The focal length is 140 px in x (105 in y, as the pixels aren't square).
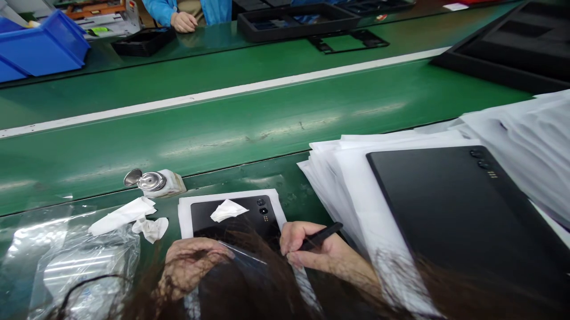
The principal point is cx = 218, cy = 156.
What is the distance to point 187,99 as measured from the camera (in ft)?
1.46

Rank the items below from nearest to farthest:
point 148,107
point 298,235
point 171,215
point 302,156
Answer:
point 298,235 < point 171,215 < point 302,156 < point 148,107

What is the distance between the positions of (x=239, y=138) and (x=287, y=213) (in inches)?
9.73

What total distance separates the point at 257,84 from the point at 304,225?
0.50 metres

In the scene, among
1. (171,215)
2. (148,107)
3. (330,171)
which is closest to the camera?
(330,171)

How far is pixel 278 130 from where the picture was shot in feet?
1.22

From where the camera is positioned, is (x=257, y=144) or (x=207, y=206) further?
(x=257, y=144)

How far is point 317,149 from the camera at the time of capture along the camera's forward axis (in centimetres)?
27.7

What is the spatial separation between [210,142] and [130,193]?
0.24m

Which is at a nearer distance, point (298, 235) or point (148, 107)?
point (298, 235)

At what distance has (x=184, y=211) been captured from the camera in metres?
0.28

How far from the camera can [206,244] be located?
0.20 metres

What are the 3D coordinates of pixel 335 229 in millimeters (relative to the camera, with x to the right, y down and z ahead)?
(155, 128, 187)

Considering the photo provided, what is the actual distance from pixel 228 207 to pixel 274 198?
95mm

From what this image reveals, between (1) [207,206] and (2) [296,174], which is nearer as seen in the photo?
(1) [207,206]

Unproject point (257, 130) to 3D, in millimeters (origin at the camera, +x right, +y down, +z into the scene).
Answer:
(104, -93, 376)

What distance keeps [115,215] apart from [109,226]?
26mm

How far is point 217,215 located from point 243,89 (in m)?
0.47

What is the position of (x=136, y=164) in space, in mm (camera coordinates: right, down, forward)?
(-208, 27, 355)

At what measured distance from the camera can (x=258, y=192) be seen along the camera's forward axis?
288 mm

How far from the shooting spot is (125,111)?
43.2 centimetres

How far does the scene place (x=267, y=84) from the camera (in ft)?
1.47

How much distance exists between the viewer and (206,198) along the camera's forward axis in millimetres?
285
